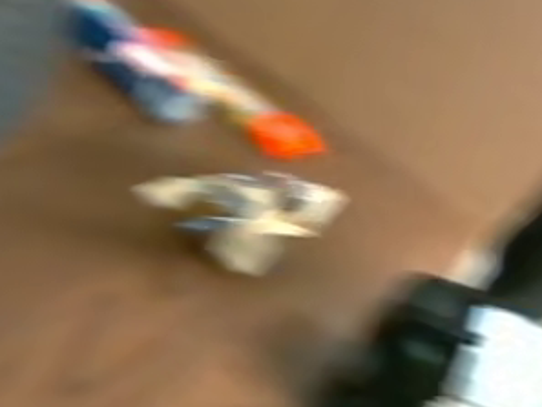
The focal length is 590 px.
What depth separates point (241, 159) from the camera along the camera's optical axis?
0.798 meters

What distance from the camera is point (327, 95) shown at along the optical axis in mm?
1013

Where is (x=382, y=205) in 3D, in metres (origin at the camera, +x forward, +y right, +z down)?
(0.897, 0.161, 0.002)

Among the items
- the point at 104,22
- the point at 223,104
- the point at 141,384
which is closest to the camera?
the point at 141,384

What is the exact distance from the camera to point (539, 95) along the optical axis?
88.4 centimetres

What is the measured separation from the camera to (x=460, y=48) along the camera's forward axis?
90.2 cm

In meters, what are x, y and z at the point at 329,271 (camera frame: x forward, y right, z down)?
(0.710, 0.066, 0.078)

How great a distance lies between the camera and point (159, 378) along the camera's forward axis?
48.2 centimetres

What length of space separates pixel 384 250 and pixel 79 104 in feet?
1.425

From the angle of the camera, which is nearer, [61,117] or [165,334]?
[165,334]

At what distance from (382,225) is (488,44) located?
0.308 metres

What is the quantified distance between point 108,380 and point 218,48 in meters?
0.710

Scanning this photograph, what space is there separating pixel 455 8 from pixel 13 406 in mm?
784

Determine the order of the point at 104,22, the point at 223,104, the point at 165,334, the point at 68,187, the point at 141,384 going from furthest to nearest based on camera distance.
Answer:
the point at 223,104 > the point at 104,22 > the point at 68,187 > the point at 165,334 > the point at 141,384

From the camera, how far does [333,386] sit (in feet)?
1.723

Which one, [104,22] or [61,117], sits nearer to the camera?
[61,117]

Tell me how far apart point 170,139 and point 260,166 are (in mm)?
131

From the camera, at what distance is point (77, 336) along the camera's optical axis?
47.0 centimetres

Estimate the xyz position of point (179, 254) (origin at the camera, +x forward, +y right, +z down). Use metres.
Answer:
(0.601, -0.094, 0.052)

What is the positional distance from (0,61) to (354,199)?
0.539 meters

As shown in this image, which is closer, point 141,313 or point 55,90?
point 141,313

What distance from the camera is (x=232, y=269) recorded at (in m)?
0.625

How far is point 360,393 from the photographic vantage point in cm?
49.5
